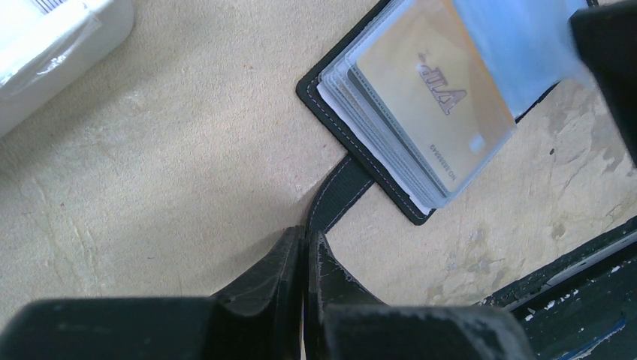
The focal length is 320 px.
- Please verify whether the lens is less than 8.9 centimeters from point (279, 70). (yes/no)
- no
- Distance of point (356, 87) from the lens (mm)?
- around 138 millimeters
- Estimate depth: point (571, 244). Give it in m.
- around 0.239 meters
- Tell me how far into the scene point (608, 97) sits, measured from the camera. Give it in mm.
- around 134 millimeters
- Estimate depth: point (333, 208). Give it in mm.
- around 165 millimeters
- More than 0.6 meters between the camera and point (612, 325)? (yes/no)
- no
